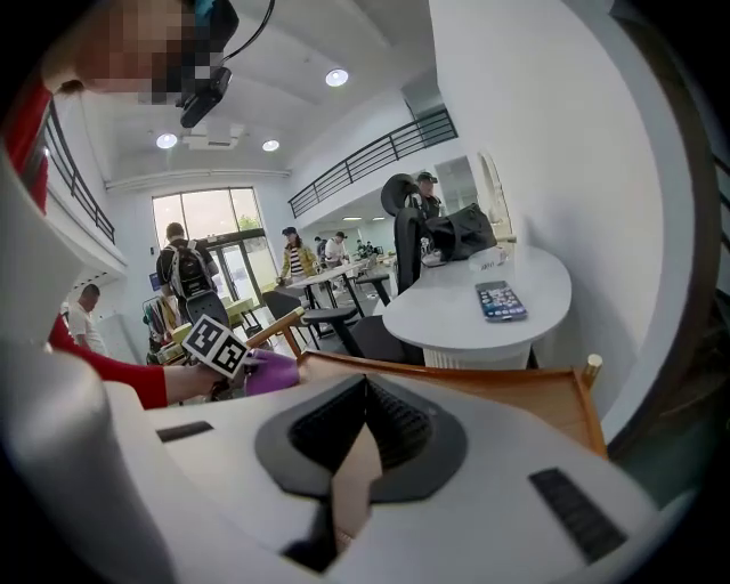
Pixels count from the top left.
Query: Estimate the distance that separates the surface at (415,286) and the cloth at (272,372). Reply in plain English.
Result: Straight line: 47 cm.
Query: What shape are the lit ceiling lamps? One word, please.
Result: Round
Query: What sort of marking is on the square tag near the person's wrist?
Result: It has a black and white pattern of blocky squares, like a fiducial marker.
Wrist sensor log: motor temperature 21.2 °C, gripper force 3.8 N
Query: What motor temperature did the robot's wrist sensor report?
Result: The motor temperature was reported as 21.2 °C.
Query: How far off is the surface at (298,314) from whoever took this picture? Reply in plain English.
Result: It's about 50 cm away.
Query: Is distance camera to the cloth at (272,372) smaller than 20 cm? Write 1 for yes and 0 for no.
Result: 0
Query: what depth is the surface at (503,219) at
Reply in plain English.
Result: I'd estimate 111 cm.
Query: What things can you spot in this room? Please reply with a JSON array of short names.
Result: ["smartphone", "table", "black bag", "office chair", "people", "backpack", "railing", "ceiling lights", "windows", "gripper jaws"]
